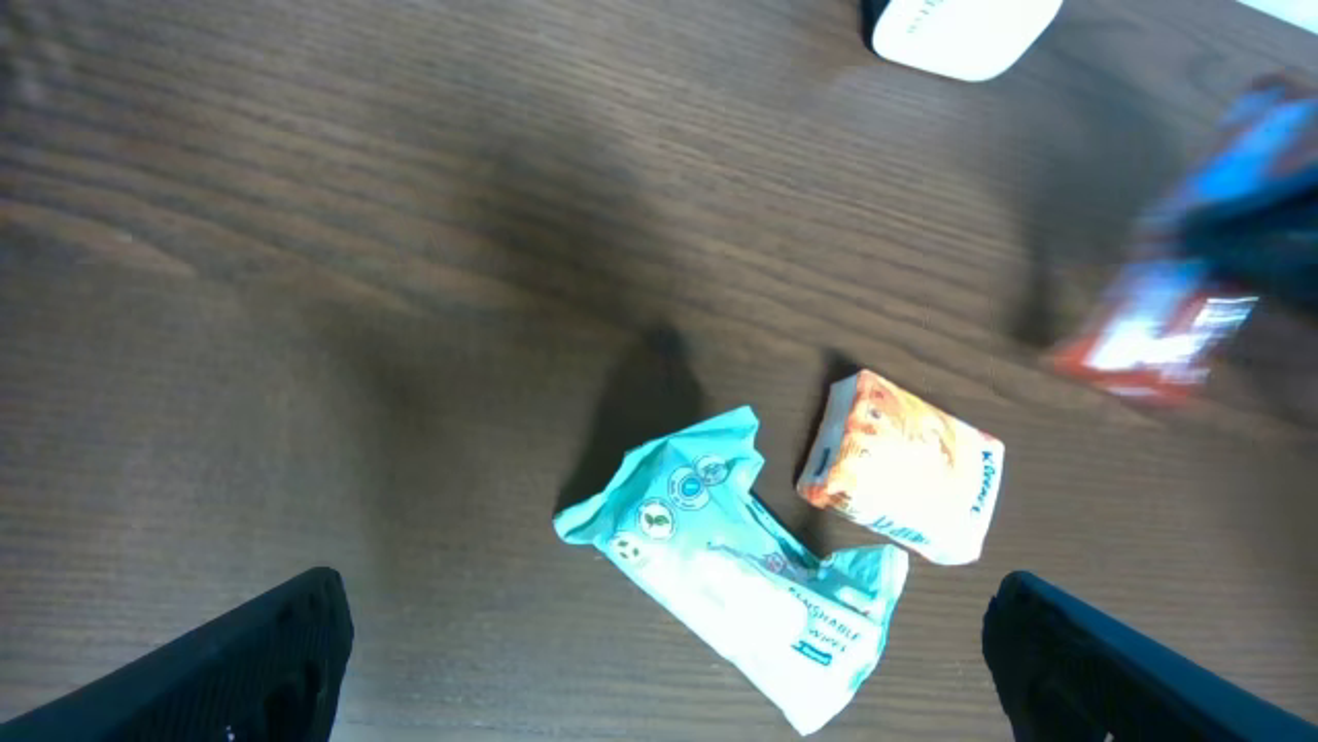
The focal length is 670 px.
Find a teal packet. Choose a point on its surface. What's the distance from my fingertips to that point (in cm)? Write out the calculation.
Where the fingertips would meet: at (658, 609), depth ≈ 9.5 cm
Teal packet: at (789, 611), depth ≈ 21.2 cm
Ahead = object depth − fingertip depth = 21.2 − 9.5 = 11.7 cm
Right of the fingertips ≈ 4.0 cm
Down from the fingertips ≈ 4.2 cm
Distance = √(ahead² + right² + down²) = √(11.7² + 4.0² + 4.2²) = 13.1 cm
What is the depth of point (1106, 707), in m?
0.07
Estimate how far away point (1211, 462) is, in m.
0.35
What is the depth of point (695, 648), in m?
0.24
